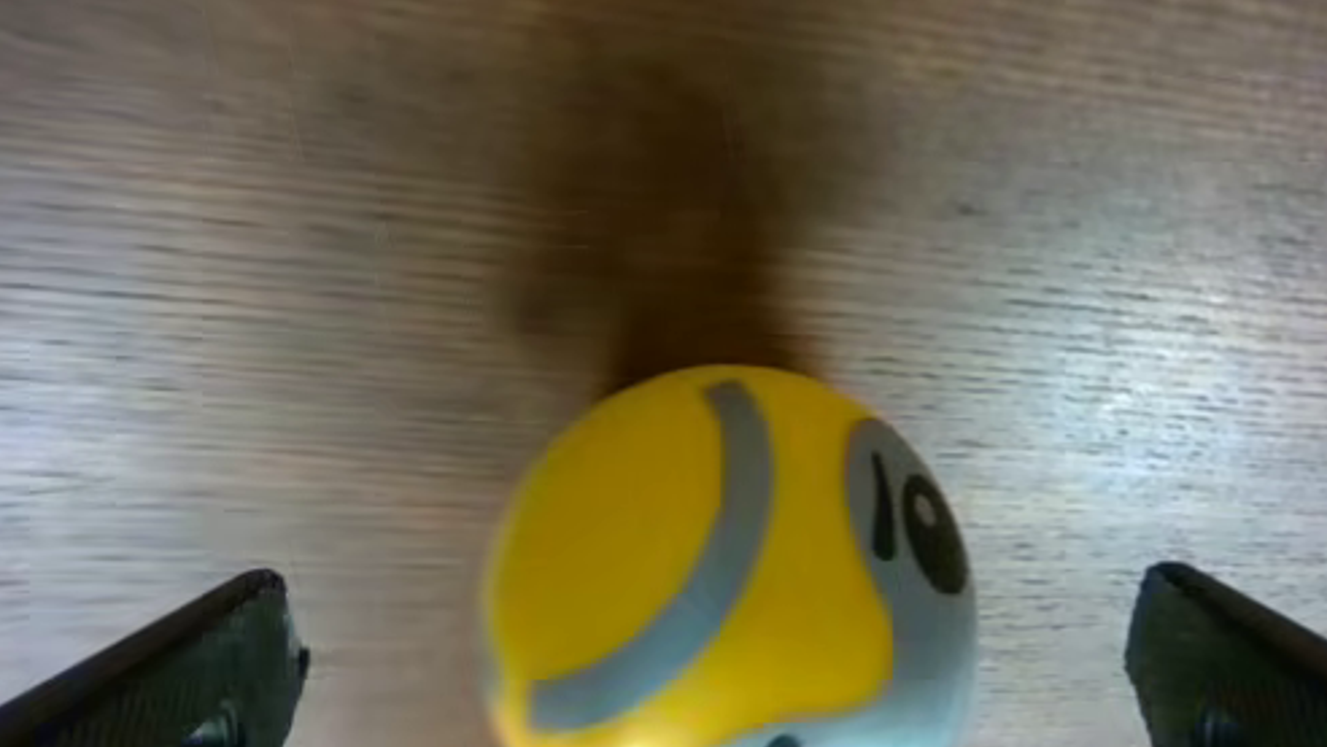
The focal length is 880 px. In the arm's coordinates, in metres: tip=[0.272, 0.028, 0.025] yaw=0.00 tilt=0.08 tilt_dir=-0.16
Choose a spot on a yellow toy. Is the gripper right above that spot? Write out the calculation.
Yellow toy: at (734, 613)
Going straight down, the gripper lands at: (715, 614)
Offset right in the image ≈ 0.000 m
Offset up in the image ≈ 0.013 m
Image right, in the arm's axes = (cos(yaw), sin(yaw)) = (cos(0.00), sin(0.00)) = (1.000, 0.000)
Image up, in the arm's axes = (-sin(yaw), cos(yaw)) = (0.000, 1.000)
Move = offset right · image right + offset up · image up = 0.000 · (1.000, 0.000) + 0.013 · (0.000, 1.000) = (0.000, 0.013) m
Target = tip + move = (0.272, 0.028) + (0.000, 0.013) = (0.272, 0.041) m
Length of the move = √(0.000² + 0.013²) = 0.013 m
Lined up (within 0.02 m)? 0.013 < 0.02, so yes
